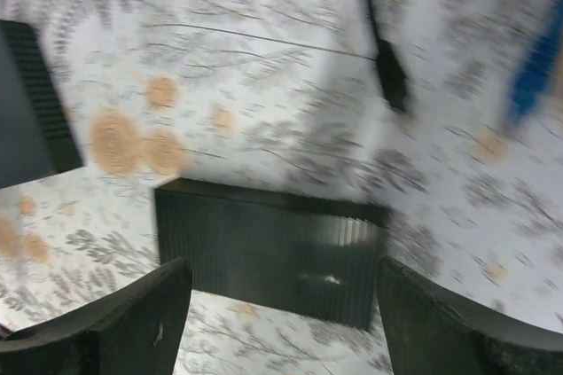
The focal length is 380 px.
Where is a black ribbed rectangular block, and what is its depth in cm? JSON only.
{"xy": [282, 250], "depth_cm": 21.6}
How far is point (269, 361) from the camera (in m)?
0.278
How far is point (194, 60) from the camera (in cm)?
22.5
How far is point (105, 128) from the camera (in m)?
0.263
